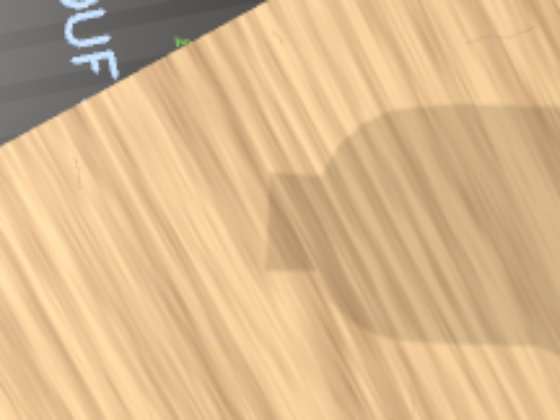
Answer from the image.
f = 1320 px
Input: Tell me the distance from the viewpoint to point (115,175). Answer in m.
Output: roughly 0.392 m
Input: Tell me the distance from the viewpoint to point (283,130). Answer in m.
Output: roughly 0.394 m
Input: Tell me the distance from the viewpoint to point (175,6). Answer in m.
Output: roughly 0.386 m
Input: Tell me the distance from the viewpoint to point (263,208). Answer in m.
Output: roughly 0.397 m
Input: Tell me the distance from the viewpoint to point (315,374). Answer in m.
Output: roughly 0.407 m
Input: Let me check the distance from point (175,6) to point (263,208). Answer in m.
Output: roughly 0.065 m
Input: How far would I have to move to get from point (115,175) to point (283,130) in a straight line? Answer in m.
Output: roughly 0.052 m
